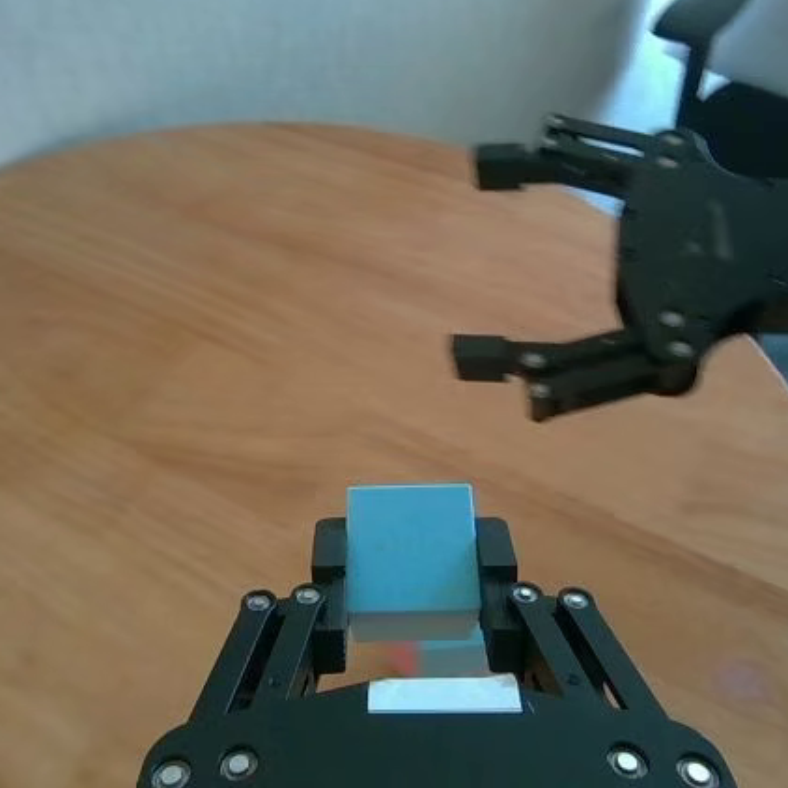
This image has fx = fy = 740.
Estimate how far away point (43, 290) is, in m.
0.43
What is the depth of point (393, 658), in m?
0.28
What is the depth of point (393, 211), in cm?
47.0
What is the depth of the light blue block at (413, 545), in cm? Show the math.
True size ≈ 3.3 cm
Edges: (413, 486), (413, 639)
Apparent size = 639 - 486 = 153 px
Depth = focal length * true size / apparent size = 740 * 3.3 / 153 = 16.0 cm
